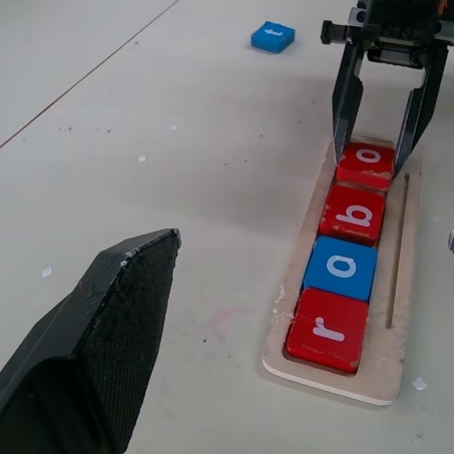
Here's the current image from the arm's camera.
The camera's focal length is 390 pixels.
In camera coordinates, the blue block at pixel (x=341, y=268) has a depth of 18.6 cm.
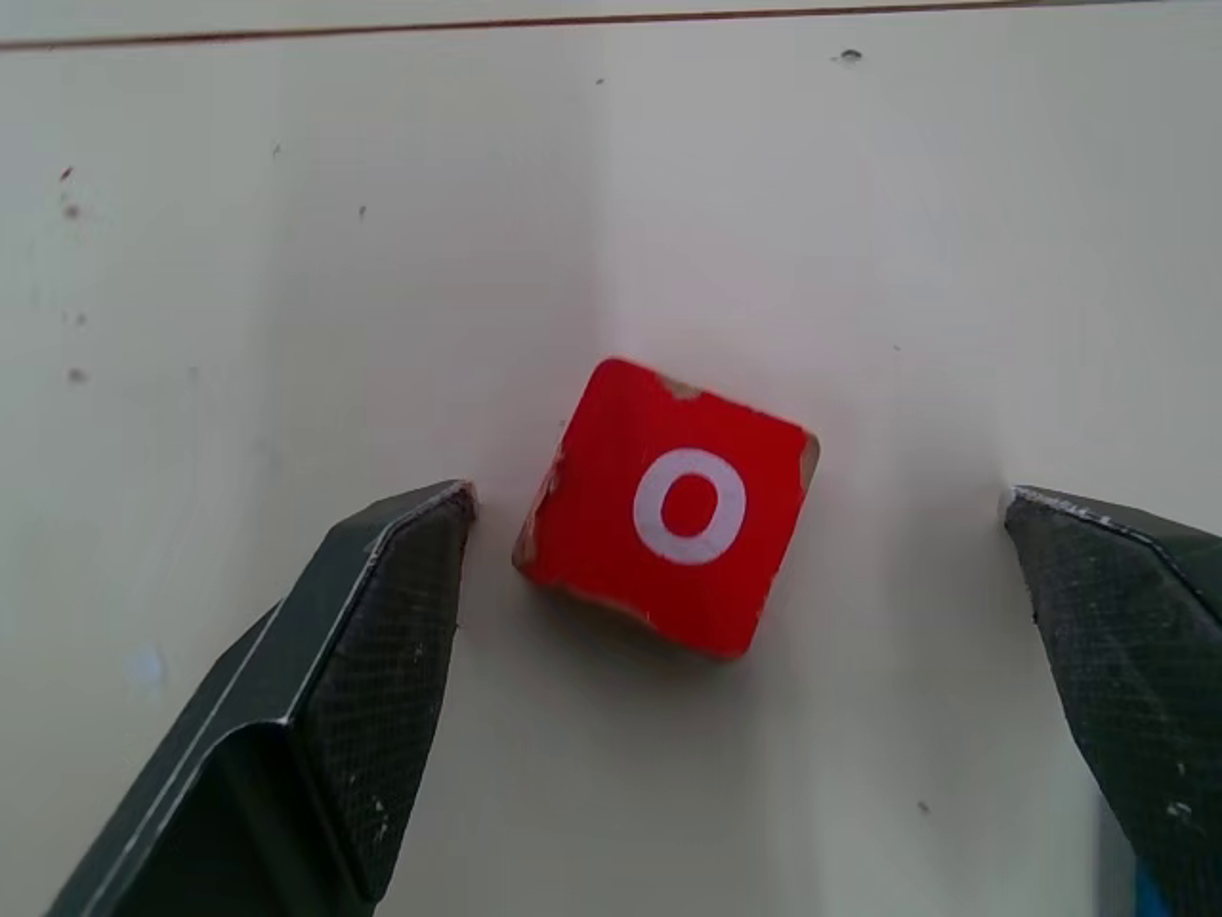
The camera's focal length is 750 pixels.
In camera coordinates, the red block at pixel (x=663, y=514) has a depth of 8.9 cm.
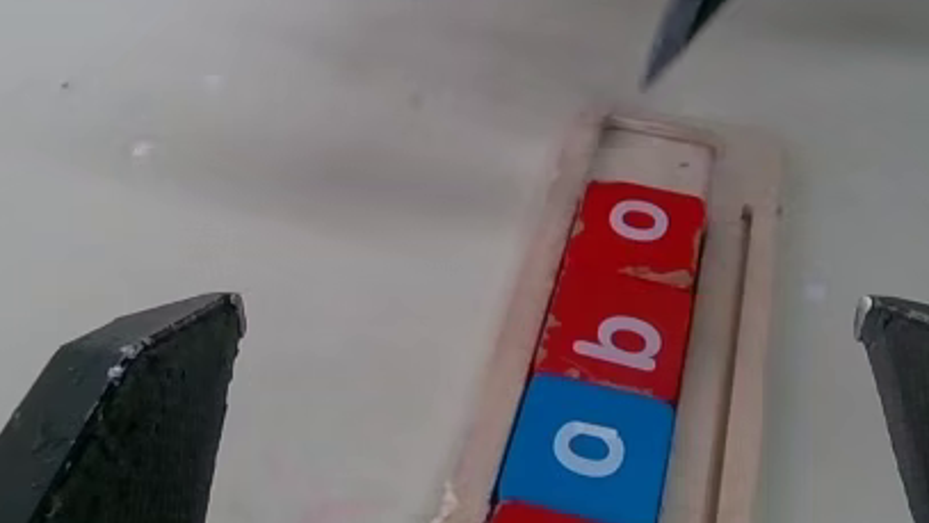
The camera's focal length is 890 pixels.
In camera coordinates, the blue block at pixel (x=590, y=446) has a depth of 17.7 cm.
